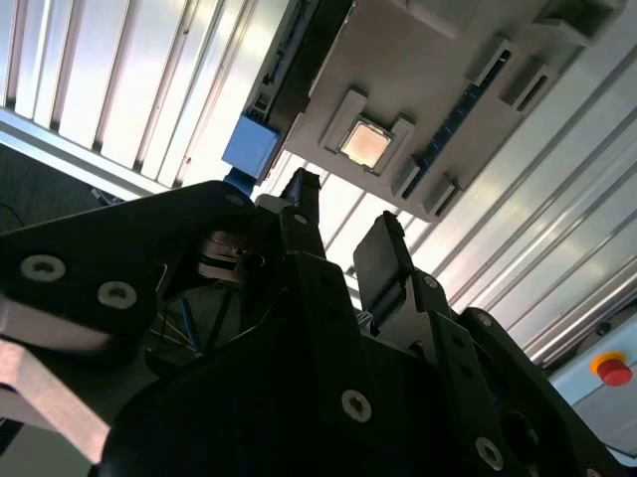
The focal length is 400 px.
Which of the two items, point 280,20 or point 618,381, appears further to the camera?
point 618,381

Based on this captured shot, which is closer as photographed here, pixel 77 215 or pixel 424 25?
pixel 77 215

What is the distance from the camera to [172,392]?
0.204ft

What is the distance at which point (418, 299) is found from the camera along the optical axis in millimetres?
115

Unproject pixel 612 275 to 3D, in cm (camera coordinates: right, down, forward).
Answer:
(31.6, 4.3, 41.7)

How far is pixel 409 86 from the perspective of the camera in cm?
31.9

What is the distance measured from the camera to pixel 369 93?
32.3cm

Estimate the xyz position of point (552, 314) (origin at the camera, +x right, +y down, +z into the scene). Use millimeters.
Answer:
(270, 90, 447)

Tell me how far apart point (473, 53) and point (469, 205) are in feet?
0.456

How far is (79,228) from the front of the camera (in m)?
0.079

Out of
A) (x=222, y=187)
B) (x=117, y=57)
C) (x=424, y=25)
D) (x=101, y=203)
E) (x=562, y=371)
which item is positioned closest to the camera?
(x=222, y=187)

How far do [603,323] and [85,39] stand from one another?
0.584 m

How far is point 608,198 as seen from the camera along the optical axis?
14.58 inches

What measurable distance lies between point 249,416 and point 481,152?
0.339m

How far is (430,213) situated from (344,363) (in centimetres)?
29.9

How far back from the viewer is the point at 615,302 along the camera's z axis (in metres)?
0.431

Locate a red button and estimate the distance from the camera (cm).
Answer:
(614, 371), 40.9 cm

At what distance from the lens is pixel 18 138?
366 mm

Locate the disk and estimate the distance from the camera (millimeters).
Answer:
[300, 70], 180 millimeters
